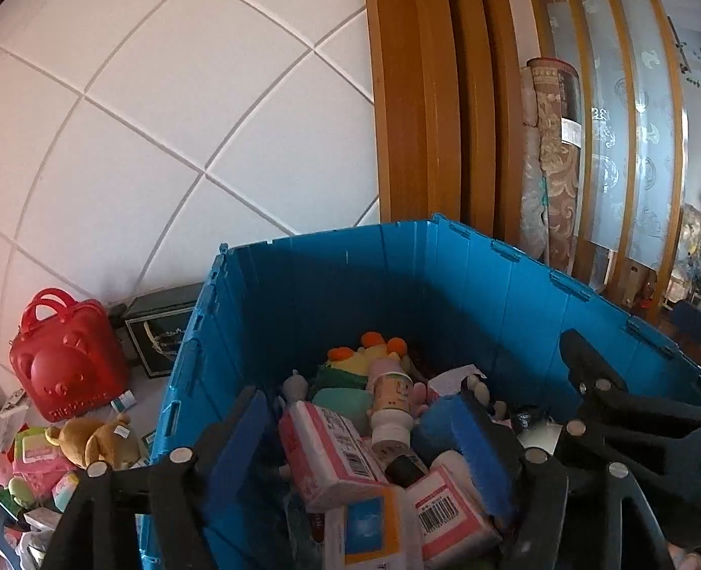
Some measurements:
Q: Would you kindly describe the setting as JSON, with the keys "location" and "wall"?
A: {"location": "indoors", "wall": "white with a diamond pattern of lines"}
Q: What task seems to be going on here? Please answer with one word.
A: Sorting
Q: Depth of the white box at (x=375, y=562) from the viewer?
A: About 15.9cm.
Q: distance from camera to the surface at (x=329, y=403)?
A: The depth is 38.4cm.
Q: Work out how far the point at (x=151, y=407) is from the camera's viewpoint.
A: It's roughly 53.8cm from the lens.
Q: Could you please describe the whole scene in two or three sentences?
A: A black gripper reaches over a large blue plastic bin holding packages with barcodes, a bottle with a white cap and some soft toys. To the left of the bin are a red case with a bear face, a dark box and more plush toys. Behind it are a white wall with a diamond pattern of lines and some tall wooden slats.
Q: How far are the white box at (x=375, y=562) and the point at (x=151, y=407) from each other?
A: Estimated: 59.0cm.
